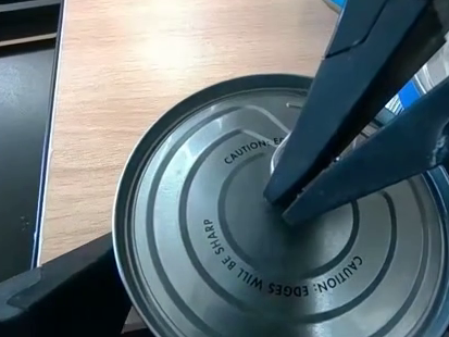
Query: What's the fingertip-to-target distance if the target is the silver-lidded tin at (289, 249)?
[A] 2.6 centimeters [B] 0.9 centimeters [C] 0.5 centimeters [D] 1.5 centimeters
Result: A
